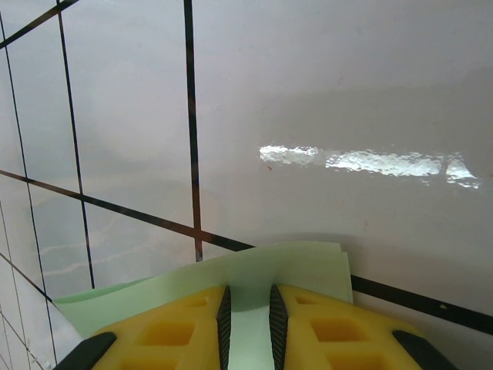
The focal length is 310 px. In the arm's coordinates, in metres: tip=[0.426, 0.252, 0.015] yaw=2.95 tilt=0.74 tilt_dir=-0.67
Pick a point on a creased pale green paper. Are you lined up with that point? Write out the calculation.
Creased pale green paper: pixel (316, 266)
Where the gripper would land if it went straight down: (263, 294)
Offset right in the picture ≈ 0.020 m
Offset up in the picture ≈ 0.014 m
Picture right, in the arm's axes = (cos(yaw), sin(yaw)) = (cos(2.95), sin(2.95)) = (-0.982, 0.190)
Picture up, in the arm's axes = (-sin(yaw), cos(yaw)) = (-0.190, -0.982)
Move = offset right × picture right + offset up × picture up = 0.020 × (-0.982, 0.190) + 0.014 × (-0.190, -0.982) = (-0.022, -0.010) m
New position = tip + move = (0.426, 0.252) + (-0.022, -0.010) = (0.404, 0.242) m
Distance to move = √((-0.022)² + (-0.010)²) = 0.024 m
Lined up (within 0.02 m)? 0.024 ≥ 0.02, so no
